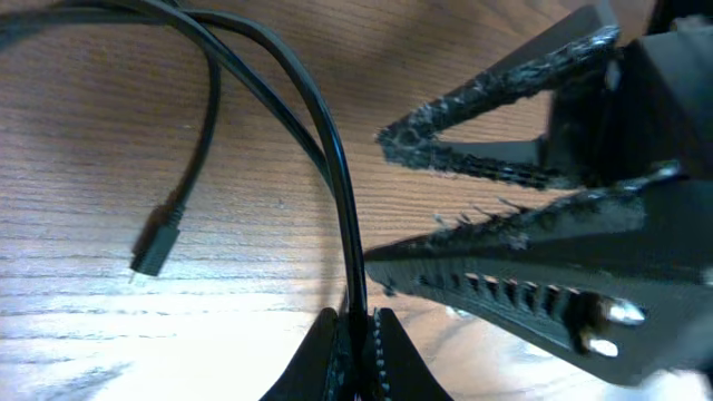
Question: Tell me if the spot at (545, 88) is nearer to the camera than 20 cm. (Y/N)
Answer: Y

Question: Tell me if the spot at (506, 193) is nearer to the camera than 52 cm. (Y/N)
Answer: Y

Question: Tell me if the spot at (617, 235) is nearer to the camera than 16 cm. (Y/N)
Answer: Y

